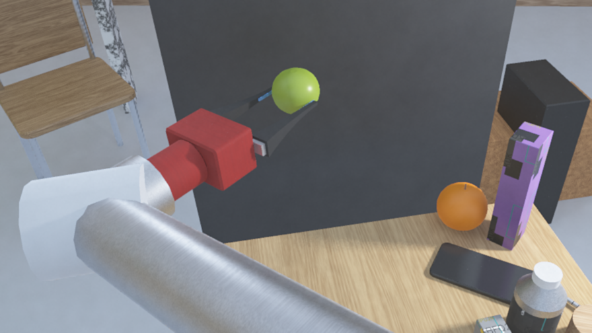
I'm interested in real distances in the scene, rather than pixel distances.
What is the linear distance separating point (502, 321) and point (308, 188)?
1.592 feet

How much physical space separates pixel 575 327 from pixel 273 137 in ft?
1.39

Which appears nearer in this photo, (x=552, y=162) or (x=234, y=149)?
(x=234, y=149)

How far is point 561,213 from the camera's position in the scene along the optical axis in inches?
83.24

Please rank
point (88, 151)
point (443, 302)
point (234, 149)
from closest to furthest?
point (234, 149), point (443, 302), point (88, 151)

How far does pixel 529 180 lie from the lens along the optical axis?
72.3cm

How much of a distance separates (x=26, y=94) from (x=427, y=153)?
172.2 cm

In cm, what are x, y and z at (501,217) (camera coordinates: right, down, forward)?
(29.2, 7.2, 78.5)

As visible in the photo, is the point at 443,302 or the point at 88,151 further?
the point at 88,151

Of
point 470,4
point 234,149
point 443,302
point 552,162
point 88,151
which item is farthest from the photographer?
point 88,151

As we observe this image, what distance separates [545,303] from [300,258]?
338mm

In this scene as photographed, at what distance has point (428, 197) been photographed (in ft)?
3.63

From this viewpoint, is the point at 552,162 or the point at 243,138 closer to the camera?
the point at 243,138

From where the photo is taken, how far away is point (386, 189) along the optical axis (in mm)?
1076

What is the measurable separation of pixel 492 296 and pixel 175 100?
556 millimetres

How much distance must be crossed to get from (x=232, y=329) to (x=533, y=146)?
493mm

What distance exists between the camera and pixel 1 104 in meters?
2.10

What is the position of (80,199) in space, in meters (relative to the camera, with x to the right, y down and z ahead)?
(-0.202, 0.031, 0.518)

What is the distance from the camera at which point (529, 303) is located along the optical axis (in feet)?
2.08

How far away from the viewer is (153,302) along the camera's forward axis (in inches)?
16.74

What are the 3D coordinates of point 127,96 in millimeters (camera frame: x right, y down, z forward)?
(-640, -267, 2095)

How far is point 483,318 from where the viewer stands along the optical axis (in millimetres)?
634

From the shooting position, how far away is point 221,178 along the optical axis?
2.031ft
